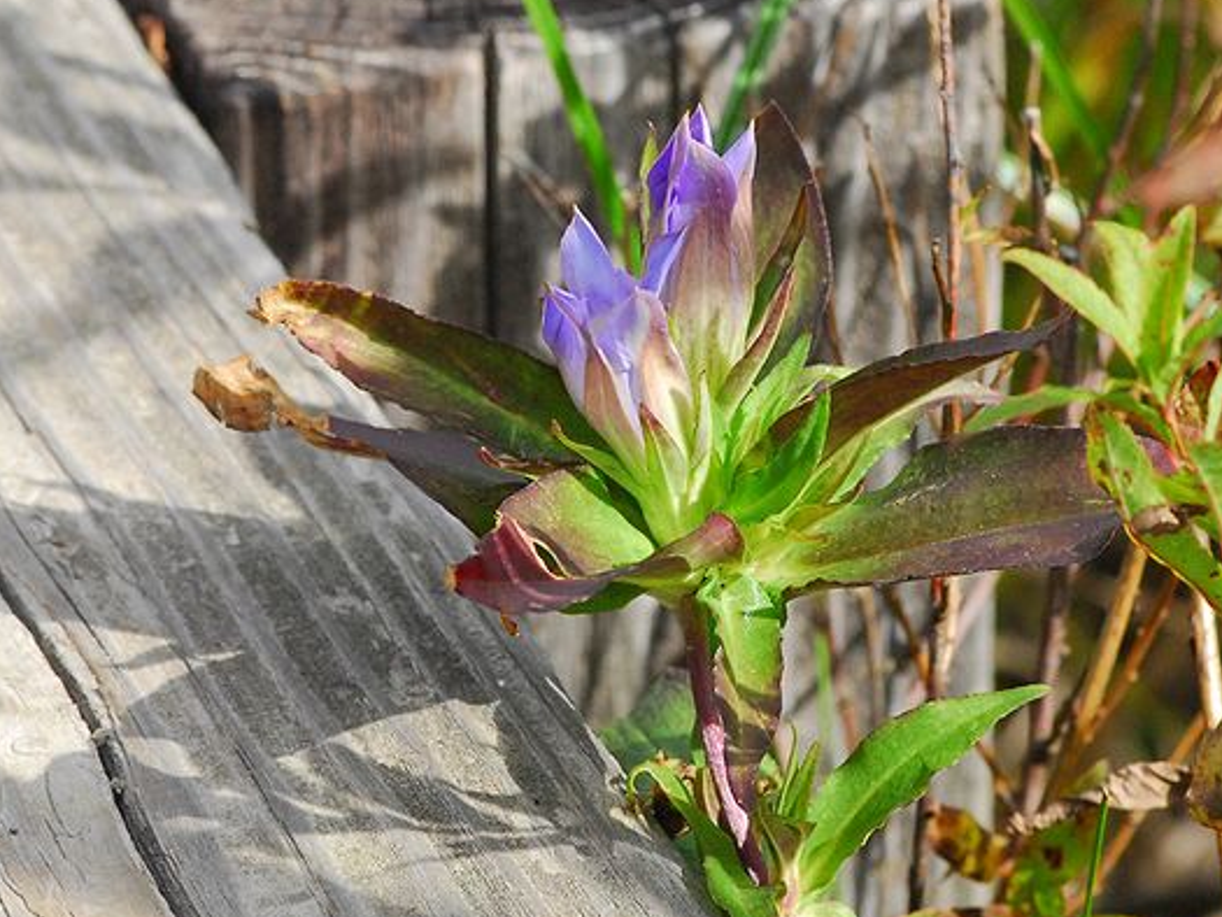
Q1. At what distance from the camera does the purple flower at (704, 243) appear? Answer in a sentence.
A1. From where the picture was taken, the purple flower at (704, 243) is about 0.525 m away.

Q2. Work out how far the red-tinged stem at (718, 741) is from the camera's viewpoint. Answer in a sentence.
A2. Seen from the camera, the red-tinged stem at (718, 741) lies at a depth of 0.537 m.

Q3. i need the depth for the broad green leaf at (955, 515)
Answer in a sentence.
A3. The broad green leaf at (955, 515) has a depth from the camera of 0.537 m.

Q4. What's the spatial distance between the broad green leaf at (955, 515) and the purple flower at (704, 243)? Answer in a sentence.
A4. The purple flower at (704, 243) lies at a distance from the broad green leaf at (955, 515) of about 0.052 m.

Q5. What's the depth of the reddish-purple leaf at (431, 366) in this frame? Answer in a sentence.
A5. The reddish-purple leaf at (431, 366) is at a depth of 0.547 m.

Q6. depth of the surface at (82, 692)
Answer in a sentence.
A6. The range from the camera to the surface at (82, 692) is 0.545 m.

